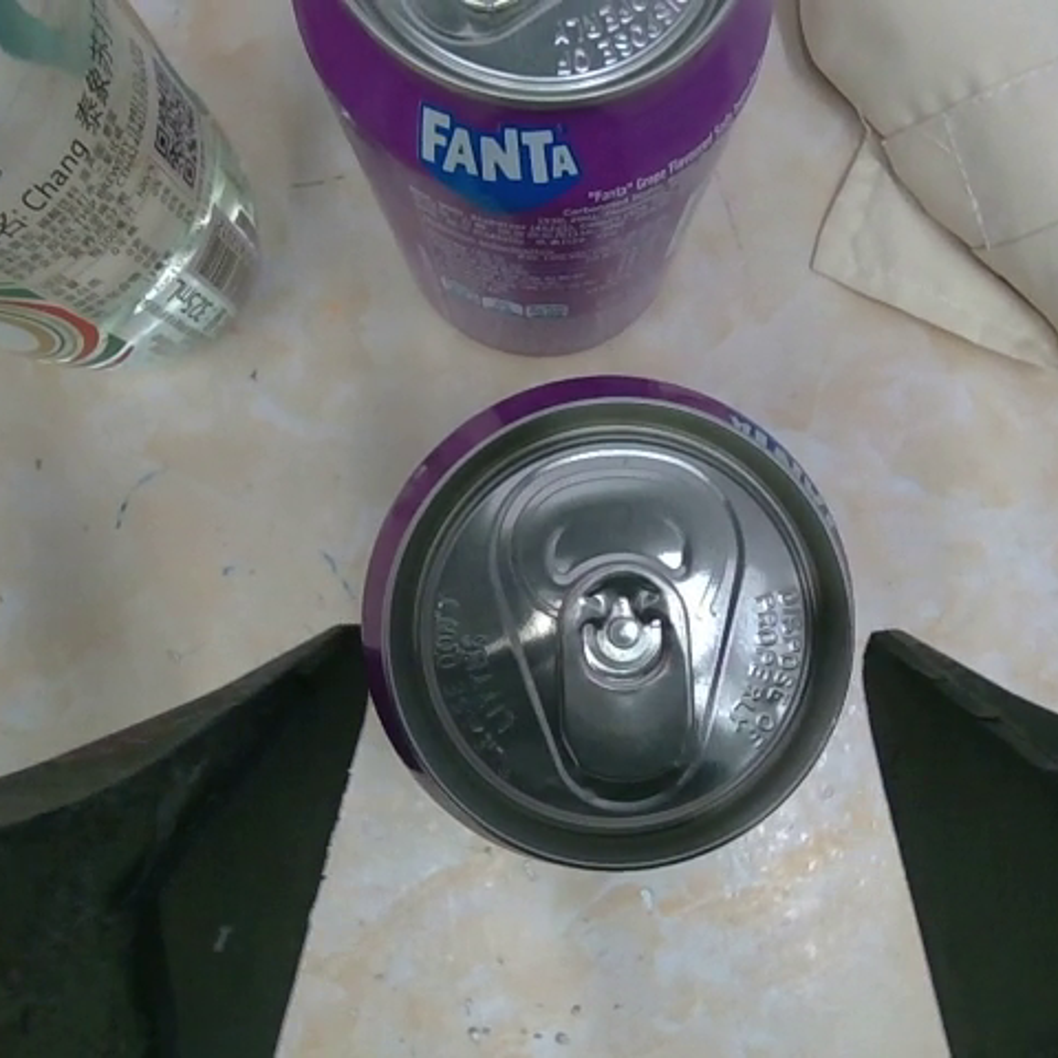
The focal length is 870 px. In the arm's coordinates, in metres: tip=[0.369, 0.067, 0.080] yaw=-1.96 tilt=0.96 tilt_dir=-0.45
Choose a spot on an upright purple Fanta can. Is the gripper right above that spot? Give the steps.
Upright purple Fanta can: pixel (609, 622)
Where the gripper would land: (619, 653)
Gap right in the image ≈ -0.004 m
Gap up in the image ≈ 0.006 m
Image right, in the arm's axes = (cos(yaw), sin(yaw)) = (cos(-1.96), sin(-1.96)) = (-0.379, -0.925)
Image up, in the arm's axes = (-sin(yaw), cos(yaw)) = (0.925, -0.379)
Move = gap right × image right + gap up × image up = -0.004 × (-0.379, -0.925) + 0.006 × (0.925, -0.379) = (0.007, 0.001) m
Goal = tip + move = (0.369, 0.067) + (0.007, 0.001) = (0.376, 0.068) m
Distance to move = √(0.007² + 0.001²) = 0.007 m
Lined up (within 0.02 m)? 0.007 < 0.02, so yes
